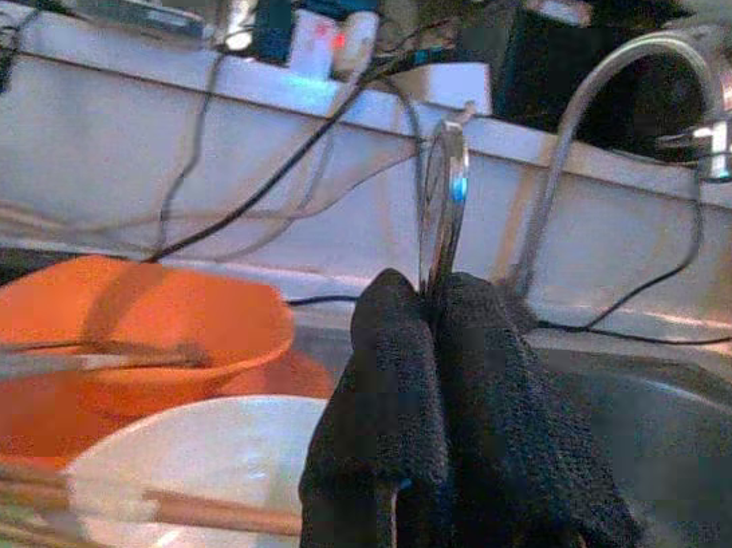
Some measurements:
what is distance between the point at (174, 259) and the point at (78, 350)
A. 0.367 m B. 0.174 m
B. 0.174 m

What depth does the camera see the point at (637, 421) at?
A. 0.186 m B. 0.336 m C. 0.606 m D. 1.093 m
C. 0.606 m

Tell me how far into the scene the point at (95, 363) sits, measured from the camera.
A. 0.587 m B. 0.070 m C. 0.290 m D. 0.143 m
C. 0.290 m

